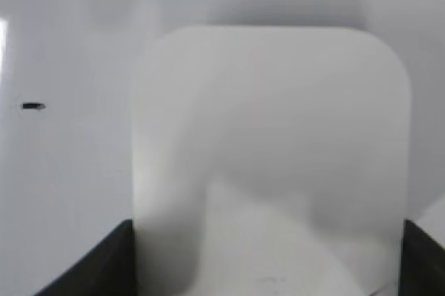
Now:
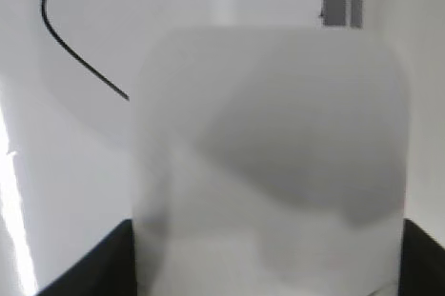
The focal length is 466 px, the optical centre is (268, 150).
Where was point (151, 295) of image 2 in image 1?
moved
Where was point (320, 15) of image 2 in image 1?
out of view
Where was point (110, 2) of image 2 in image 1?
out of view
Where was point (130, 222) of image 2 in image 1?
on the gripper
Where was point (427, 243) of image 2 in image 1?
on the gripper
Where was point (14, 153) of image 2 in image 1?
out of view
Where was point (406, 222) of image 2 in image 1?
on the gripper
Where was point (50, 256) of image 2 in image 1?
out of view
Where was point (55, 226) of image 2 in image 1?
out of view
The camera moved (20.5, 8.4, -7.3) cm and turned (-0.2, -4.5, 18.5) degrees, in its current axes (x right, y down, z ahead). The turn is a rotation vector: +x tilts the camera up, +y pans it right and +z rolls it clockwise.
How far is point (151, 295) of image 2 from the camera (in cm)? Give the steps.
Match in image 1: it moved, so can't triangulate
Estimated depth ≈ 10.8 cm
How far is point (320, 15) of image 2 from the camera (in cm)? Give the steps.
Match in image 1: out of view, so can't triangulate
Estimated depth ≈ 20.7 cm
